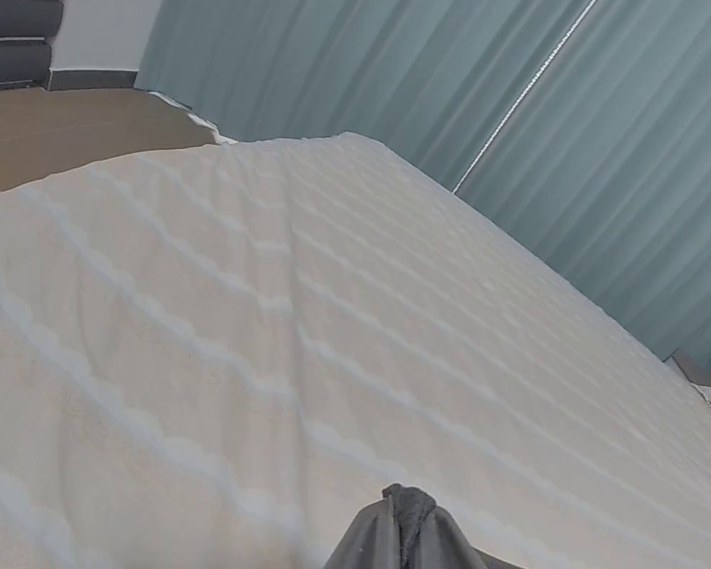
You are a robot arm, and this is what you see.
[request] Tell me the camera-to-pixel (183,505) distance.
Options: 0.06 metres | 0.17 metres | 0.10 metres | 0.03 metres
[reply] 0.17 metres
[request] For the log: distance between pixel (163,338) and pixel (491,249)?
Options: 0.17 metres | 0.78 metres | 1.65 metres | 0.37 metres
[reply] 0.78 metres
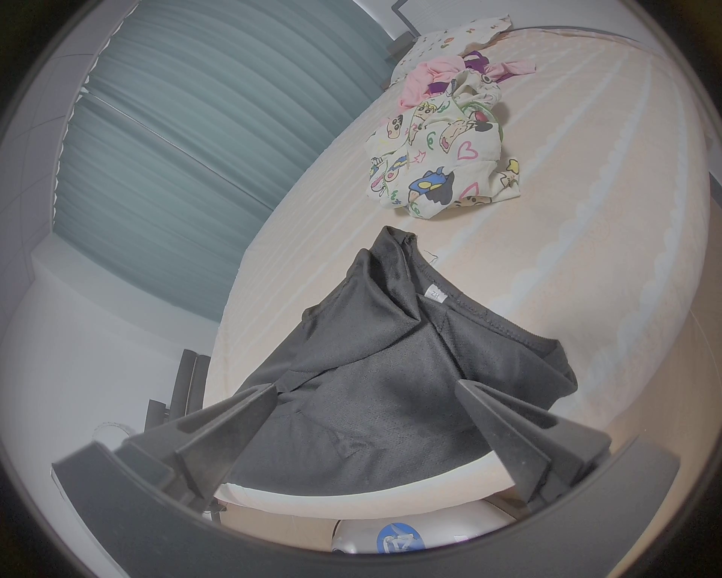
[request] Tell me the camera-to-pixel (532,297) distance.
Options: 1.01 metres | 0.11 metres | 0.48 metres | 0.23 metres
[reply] 0.11 metres
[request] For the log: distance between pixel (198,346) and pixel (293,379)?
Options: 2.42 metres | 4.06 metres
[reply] 2.42 metres
